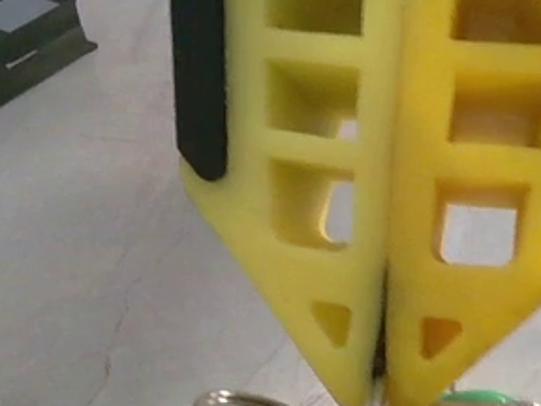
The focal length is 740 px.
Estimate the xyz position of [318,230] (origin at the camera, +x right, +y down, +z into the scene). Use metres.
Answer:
(0.006, 0.003, 0.090)

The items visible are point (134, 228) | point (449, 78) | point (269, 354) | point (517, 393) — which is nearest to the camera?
point (449, 78)

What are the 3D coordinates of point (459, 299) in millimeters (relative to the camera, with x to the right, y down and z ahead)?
(21, 11, 81)

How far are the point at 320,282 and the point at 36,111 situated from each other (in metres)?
0.432

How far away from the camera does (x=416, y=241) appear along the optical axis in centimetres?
8.0

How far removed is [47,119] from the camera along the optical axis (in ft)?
1.567

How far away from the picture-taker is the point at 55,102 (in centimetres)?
49.0

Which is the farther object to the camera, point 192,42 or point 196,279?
point 196,279

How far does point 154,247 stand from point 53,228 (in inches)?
2.30

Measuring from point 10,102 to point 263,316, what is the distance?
25.4 centimetres

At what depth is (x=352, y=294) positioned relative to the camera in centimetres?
8.4

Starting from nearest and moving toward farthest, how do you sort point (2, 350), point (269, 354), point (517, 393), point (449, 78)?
point (449, 78)
point (517, 393)
point (269, 354)
point (2, 350)

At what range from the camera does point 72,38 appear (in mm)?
517

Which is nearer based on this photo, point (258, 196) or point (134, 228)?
point (258, 196)

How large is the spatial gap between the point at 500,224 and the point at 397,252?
0.966 ft

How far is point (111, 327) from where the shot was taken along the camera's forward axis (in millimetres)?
343

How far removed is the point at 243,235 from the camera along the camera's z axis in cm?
8.6

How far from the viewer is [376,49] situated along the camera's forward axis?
76mm

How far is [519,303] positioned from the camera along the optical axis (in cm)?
7.9

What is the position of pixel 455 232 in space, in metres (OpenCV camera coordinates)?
(0.092, 0.015, 0.359)

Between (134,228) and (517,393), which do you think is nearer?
(517,393)

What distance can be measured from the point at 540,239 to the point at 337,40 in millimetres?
30

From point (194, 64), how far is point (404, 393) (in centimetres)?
4.5
